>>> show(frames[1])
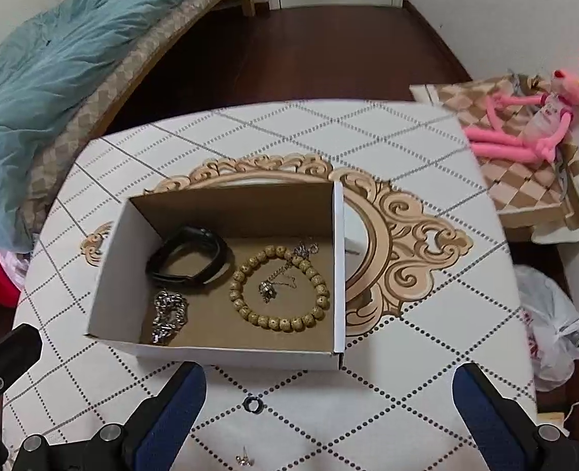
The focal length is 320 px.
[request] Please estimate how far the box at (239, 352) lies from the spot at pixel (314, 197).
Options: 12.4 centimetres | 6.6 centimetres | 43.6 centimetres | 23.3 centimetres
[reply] 12.4 centimetres
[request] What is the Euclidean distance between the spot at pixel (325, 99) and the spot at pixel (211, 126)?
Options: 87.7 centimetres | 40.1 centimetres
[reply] 87.7 centimetres
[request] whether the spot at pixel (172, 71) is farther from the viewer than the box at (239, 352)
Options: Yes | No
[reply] Yes
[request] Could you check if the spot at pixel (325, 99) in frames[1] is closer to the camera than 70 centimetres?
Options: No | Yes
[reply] No
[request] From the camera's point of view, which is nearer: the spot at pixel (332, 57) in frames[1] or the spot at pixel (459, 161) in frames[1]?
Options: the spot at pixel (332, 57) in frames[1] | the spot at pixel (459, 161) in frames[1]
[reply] the spot at pixel (459, 161) in frames[1]
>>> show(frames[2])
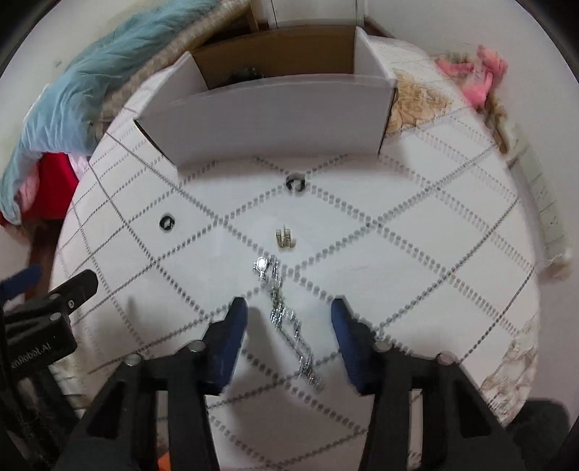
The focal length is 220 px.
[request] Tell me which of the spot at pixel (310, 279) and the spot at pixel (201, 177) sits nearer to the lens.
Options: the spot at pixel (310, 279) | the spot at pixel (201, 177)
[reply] the spot at pixel (310, 279)
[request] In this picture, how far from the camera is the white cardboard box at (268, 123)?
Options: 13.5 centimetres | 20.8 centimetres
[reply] 13.5 centimetres
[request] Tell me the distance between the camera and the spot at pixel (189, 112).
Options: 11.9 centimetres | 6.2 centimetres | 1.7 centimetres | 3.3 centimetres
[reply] 11.9 centimetres
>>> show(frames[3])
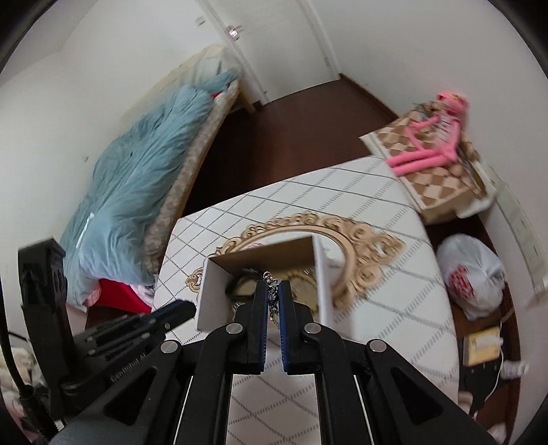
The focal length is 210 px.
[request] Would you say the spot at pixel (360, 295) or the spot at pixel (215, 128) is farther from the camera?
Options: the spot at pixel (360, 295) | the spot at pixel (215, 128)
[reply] the spot at pixel (215, 128)
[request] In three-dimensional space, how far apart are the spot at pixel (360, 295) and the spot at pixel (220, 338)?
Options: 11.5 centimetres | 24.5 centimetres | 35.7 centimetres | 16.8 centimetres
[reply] 24.5 centimetres
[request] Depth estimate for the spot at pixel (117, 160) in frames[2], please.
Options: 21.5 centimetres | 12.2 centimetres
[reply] 21.5 centimetres
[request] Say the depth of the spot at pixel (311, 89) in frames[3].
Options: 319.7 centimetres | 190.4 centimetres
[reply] 190.4 centimetres
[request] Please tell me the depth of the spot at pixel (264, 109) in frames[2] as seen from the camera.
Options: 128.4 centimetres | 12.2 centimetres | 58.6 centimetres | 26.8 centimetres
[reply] 12.2 centimetres
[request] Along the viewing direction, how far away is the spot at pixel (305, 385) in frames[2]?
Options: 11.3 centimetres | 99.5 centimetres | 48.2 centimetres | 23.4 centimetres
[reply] 11.3 centimetres
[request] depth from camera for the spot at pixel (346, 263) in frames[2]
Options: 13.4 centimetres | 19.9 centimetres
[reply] 13.4 centimetres
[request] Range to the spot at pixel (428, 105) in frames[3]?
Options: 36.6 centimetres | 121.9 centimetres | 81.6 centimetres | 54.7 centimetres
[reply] 54.7 centimetres
